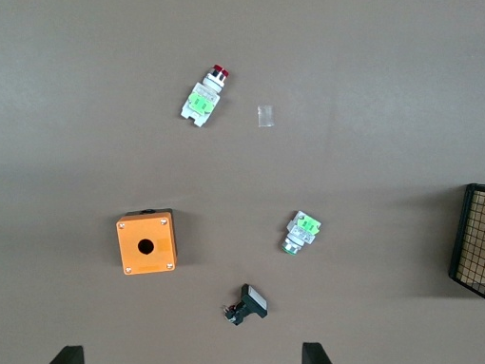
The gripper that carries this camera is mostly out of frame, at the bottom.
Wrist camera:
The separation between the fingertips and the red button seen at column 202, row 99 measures 16in.
